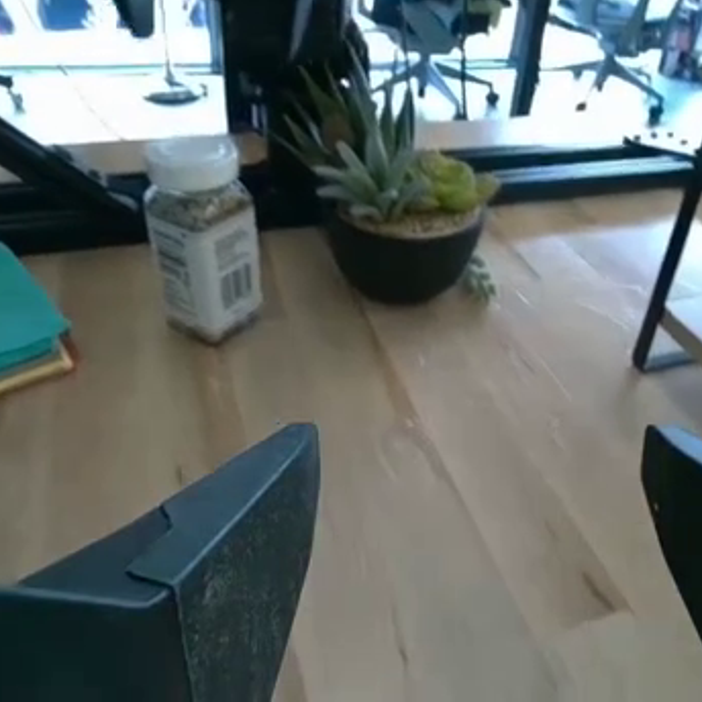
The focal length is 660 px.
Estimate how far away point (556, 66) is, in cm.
329.5
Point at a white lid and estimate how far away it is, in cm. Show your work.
Position in the image: (194, 160)
Opposite edges: (147, 164), (237, 164)
Apparent span = 237 - 147 = 90 px
True span ~ 4.2 cm
Depth = focal length * true span / apparent span = 660 * 4.2 / 90 = 30.8 cm
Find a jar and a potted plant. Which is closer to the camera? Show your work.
Jar: at (198, 209), depth ~ 32.5 cm
Potted plant: at (407, 198), depth ~ 37.6 cm
Comparison: 32.5 < 37.6
Answer: jar
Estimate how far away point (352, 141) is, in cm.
38.1
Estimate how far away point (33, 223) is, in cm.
43.1
